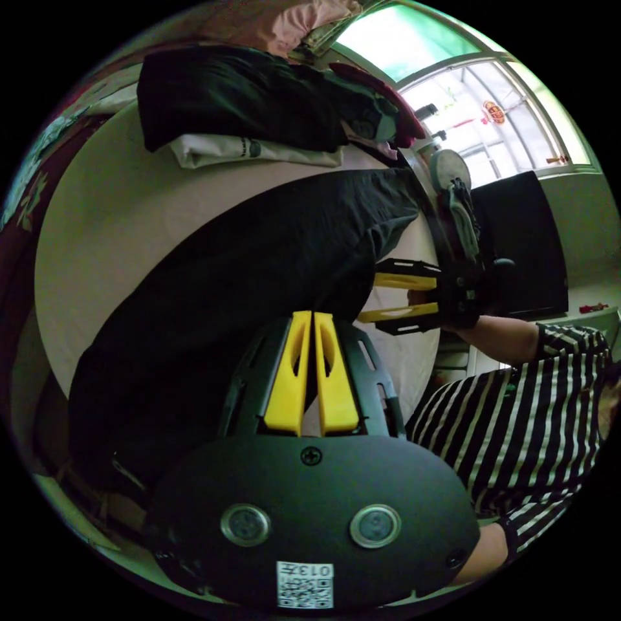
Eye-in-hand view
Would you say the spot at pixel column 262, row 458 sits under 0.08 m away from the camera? yes
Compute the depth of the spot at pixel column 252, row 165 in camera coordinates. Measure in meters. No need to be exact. 0.29 m
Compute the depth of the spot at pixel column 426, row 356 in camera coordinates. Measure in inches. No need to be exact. 26 in
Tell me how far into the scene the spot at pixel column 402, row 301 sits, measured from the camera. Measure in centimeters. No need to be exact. 56 cm
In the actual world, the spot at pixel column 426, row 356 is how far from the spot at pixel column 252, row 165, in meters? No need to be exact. 0.85 m
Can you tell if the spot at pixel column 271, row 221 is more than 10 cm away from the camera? yes
